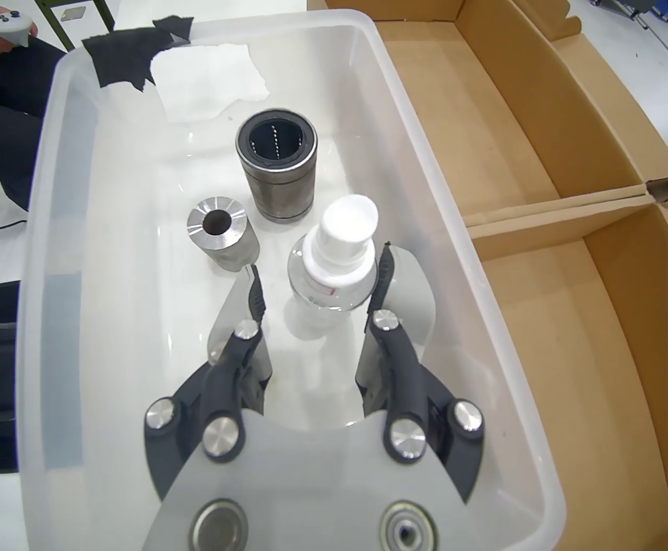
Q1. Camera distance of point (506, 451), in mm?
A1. 103

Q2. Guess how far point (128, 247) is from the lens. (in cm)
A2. 17.9

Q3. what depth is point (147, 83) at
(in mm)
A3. 153

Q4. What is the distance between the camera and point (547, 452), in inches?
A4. 3.5

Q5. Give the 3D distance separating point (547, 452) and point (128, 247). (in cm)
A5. 26.6

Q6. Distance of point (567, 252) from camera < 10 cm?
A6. Nope

